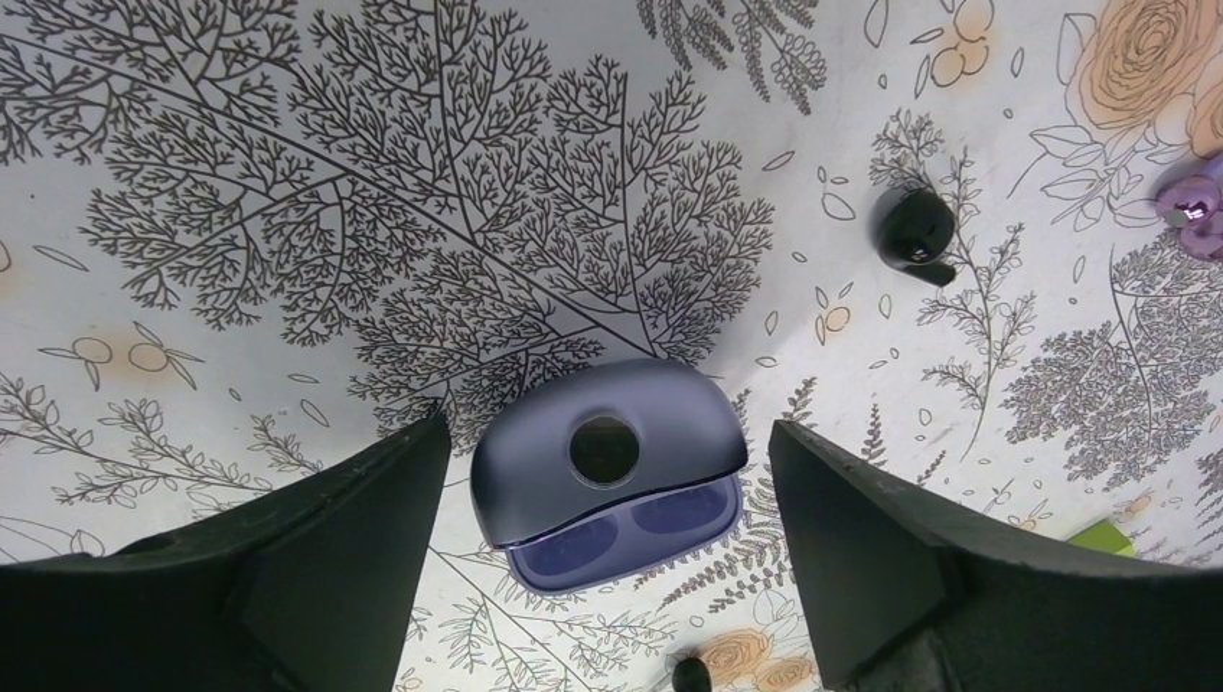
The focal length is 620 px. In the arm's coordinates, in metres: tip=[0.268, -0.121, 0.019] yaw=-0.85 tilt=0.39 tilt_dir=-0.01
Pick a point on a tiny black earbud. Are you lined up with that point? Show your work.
Tiny black earbud: pixel (915, 234)
Going straight down, the gripper lands at: (605, 430)
Offset right in the image ≈ 0.072 m
Offset up in the image ≈ 0.043 m
Image right, in the arm's axes = (cos(yaw), sin(yaw)) = (cos(-0.85), sin(-0.85)) = (0.660, -0.751)
Image up, in the arm's axes = (-sin(yaw), cos(yaw)) = (0.751, 0.660)
Move = offset right × image right + offset up × image up = 0.072 × (0.660, -0.751) + 0.043 × (0.751, 0.660) = (0.080, -0.026) m
Target = tip + move = (0.268, -0.121) + (0.080, -0.026) = (0.348, -0.147) m
Distance to move = √(0.080² + (-0.026)²) = 0.084 m
Lined up (within 0.02 m)? 0.084 ≥ 0.02, so no
